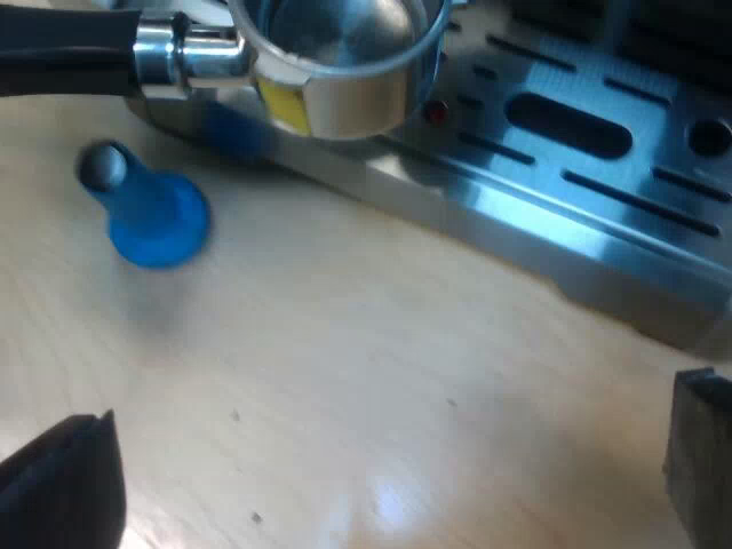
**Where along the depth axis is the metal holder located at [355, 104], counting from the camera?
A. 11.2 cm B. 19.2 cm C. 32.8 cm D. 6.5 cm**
B

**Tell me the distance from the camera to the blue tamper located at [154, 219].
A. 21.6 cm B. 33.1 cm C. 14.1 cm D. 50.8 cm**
B

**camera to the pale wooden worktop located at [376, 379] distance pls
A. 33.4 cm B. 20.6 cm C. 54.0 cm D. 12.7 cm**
A

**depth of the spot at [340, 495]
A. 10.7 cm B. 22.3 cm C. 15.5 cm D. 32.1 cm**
D

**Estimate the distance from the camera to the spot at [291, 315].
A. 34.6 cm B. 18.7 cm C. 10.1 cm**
A

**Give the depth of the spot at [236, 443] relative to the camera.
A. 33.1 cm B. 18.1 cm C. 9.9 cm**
A

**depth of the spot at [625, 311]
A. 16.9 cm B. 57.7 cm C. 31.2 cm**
C

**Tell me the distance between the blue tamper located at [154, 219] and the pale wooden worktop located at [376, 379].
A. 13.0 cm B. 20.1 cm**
A

